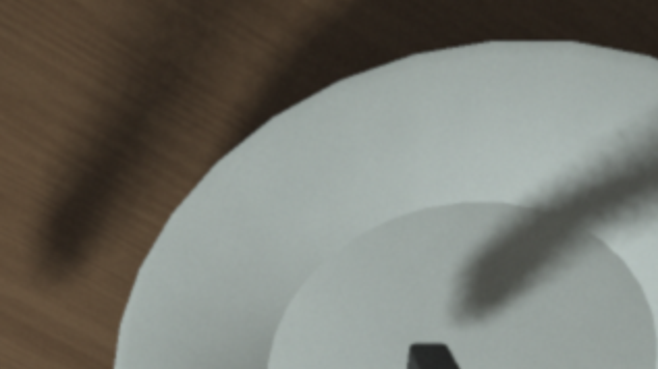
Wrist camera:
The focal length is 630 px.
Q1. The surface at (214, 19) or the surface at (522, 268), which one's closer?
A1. Pretty sure it's the surface at (214, 19).

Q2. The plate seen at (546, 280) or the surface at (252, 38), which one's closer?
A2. Pretty sure it's the surface at (252, 38).

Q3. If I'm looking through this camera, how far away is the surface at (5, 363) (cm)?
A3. Its depth is about 17.0 centimetres.

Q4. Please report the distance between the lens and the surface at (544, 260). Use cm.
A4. About 17.3 centimetres.

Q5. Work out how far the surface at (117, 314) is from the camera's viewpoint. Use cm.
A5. Estimated at 16.9 centimetres.

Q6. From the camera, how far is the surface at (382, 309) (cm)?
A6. I'd say 17.3 centimetres.

